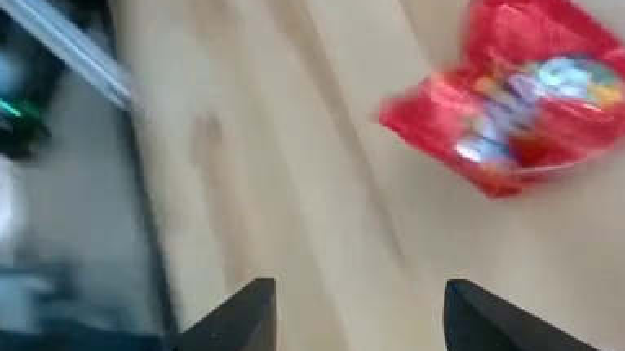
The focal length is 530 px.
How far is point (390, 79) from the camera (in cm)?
22.1
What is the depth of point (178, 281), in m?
0.35
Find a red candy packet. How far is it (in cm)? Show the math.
Pixel: (549, 93)
Edges: (470, 179), (594, 21)
Size in pixels = √((594 − 470)² + (179 − 21)²) = 201 px
Physical size ≈ 5.9 cm
Depth = focal length × physical size ÷ size in pixels = 530 × 5.9 ÷ 201 = 15.6 cm
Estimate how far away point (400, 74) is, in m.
0.22
